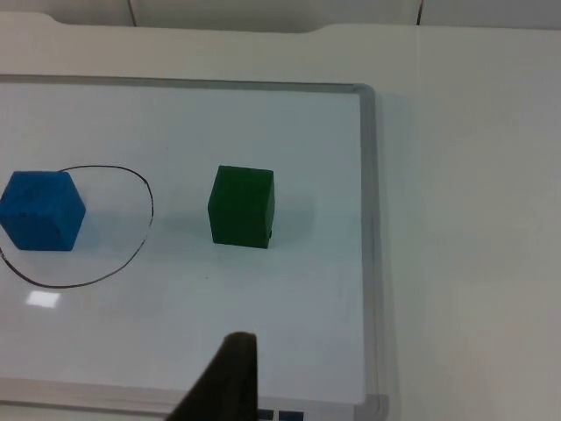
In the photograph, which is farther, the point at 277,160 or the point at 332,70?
the point at 332,70

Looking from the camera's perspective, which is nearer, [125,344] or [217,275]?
[125,344]

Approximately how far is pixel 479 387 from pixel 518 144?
0.902ft

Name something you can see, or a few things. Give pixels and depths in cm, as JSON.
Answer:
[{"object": "green cube", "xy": [243, 208], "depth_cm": 43.7}, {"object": "blue cube", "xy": [40, 211], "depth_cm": 43.8}]

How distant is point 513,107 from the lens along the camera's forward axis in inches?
23.08

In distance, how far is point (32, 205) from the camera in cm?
44.3

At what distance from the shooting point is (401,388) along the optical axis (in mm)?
390

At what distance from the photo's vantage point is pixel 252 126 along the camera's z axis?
57.9 centimetres

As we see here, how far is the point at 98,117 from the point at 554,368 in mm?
505

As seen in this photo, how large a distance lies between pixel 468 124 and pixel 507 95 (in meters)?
0.071

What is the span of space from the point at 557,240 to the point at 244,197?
27.4 centimetres

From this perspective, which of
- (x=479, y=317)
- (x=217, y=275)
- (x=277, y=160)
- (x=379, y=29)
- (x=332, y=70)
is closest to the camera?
(x=479, y=317)

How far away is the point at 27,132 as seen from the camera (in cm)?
58.9

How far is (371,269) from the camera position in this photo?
0.454 metres

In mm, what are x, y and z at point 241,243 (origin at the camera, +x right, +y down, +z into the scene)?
(-34, 16, 469)

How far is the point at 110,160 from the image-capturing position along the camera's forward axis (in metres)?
0.553

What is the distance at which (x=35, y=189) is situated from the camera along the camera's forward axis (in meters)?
0.455

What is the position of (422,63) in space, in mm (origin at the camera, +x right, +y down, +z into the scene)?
(172, -195, 647)
